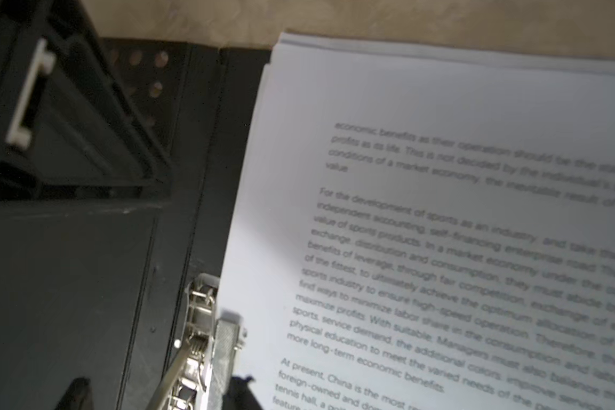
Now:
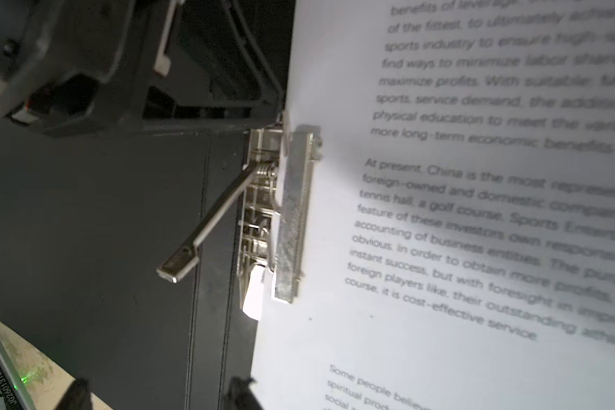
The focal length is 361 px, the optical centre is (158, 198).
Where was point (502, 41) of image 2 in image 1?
[383, 293]
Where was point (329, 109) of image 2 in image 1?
[253, 303]
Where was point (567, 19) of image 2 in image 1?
[421, 292]
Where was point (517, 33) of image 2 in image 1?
[392, 291]
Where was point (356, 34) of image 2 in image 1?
[281, 251]
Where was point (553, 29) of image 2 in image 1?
[413, 295]
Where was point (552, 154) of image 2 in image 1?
[411, 387]
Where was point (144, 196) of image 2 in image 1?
[62, 340]
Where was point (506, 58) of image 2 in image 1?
[385, 306]
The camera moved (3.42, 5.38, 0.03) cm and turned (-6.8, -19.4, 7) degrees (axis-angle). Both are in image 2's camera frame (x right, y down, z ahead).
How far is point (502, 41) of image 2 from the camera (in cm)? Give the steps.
Same point in image 1: (383, 293)
Lens distortion: small, but non-square pixels can throw off triangulation
Estimated depth: about 11.4 cm
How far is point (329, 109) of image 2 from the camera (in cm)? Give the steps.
Same point in image 1: (253, 303)
Lens distortion: small, but non-square pixels can throw off triangulation
Estimated depth: about 14.8 cm
